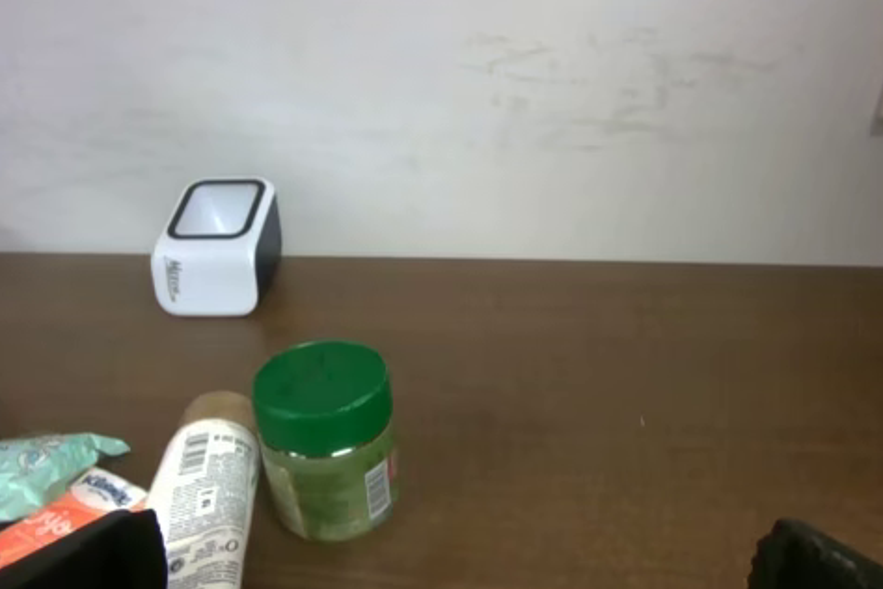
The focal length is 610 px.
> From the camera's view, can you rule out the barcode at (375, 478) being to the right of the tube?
no
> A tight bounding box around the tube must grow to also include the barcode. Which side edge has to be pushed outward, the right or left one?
right
